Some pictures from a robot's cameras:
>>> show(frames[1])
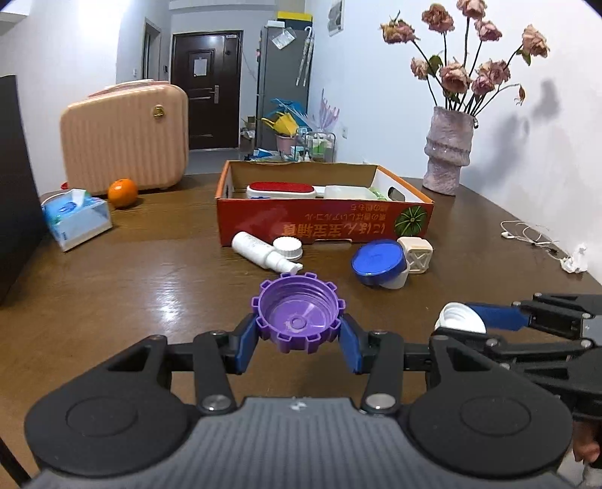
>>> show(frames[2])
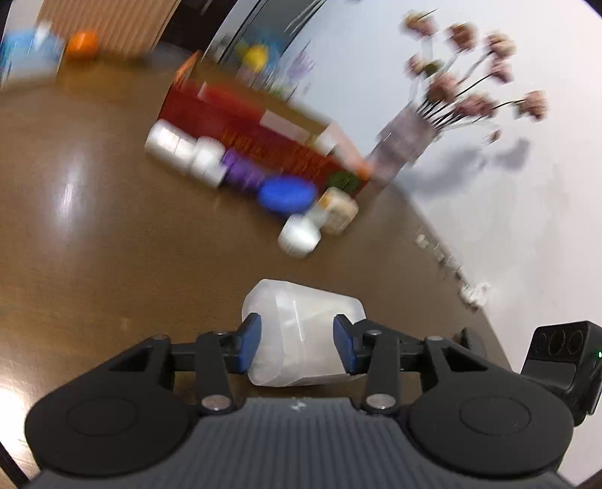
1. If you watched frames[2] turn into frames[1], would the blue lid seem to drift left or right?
Right.
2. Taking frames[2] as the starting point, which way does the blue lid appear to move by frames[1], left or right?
Right.
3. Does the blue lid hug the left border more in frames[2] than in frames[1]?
Yes.
